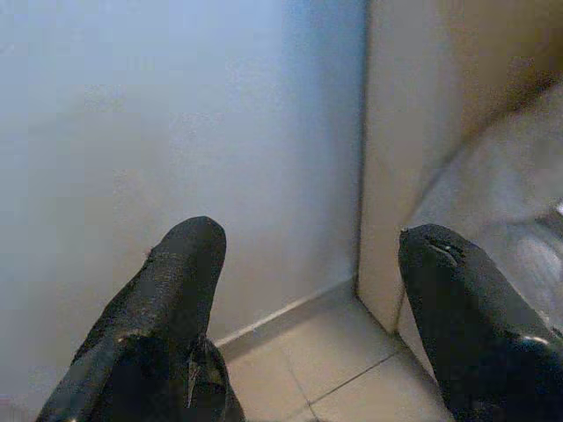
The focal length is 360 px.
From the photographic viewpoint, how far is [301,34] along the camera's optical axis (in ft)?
1.488

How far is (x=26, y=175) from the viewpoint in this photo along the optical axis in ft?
1.331

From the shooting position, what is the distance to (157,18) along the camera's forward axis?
1.205 ft

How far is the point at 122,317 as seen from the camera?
6.0 centimetres

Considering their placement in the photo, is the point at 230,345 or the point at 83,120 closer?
the point at 83,120

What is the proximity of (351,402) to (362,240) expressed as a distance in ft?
1.205

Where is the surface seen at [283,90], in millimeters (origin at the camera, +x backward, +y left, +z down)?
(-494, 1, -166)

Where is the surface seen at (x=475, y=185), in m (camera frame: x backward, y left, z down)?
(-0.430, -0.231, -0.032)

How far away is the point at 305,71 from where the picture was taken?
491 millimetres

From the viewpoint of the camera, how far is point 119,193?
0.472m

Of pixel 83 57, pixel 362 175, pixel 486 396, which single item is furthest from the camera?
pixel 362 175

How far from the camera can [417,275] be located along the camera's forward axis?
0.293ft

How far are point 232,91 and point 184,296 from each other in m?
0.430

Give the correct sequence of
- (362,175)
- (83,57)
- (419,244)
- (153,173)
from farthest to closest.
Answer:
(362,175) > (153,173) > (83,57) > (419,244)

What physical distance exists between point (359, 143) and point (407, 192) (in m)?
0.125

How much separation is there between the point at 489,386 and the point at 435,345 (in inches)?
0.68

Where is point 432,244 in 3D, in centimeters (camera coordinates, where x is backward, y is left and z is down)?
(-8.4, -3.5, 0.8)

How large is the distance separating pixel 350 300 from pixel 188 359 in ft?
3.014

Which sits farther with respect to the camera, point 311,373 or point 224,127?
point 311,373

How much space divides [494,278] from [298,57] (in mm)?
459

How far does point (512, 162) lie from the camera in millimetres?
373

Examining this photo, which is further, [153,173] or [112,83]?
[153,173]

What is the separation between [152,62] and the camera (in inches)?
15.47
